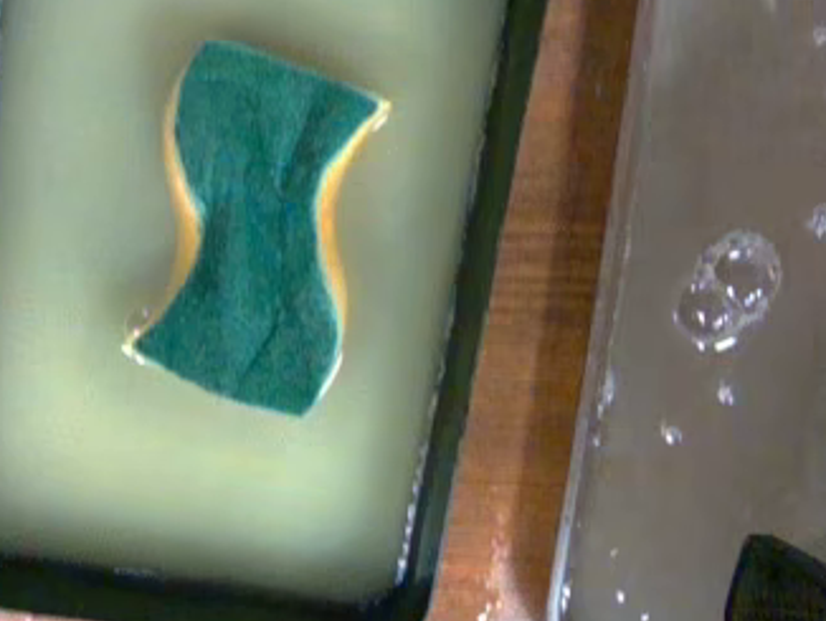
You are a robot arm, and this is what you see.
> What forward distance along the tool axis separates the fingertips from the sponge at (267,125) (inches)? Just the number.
8.0
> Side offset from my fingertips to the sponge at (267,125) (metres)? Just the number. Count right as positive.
-0.021
